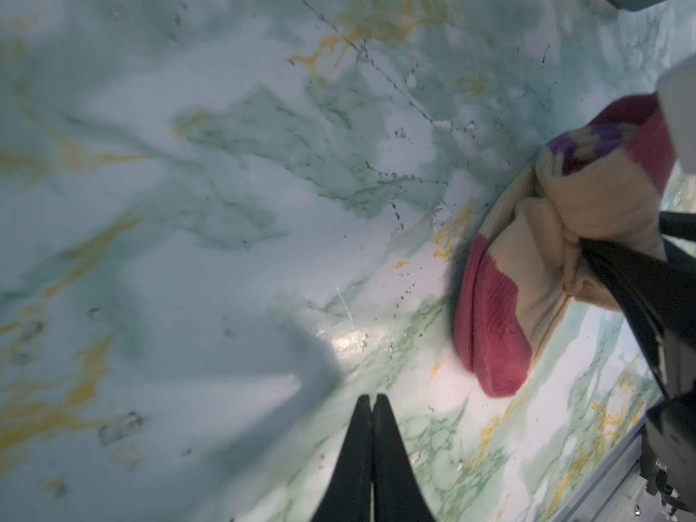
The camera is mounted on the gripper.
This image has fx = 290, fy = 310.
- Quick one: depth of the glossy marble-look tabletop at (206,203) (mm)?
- 84 millimeters
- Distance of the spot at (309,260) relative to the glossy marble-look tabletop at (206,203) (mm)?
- 34 millimeters
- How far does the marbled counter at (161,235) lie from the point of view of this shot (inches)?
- 3.2 inches
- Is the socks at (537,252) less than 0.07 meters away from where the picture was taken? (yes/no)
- no
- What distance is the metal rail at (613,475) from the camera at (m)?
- 0.251 meters
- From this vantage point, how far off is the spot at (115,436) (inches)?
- 3.2 inches
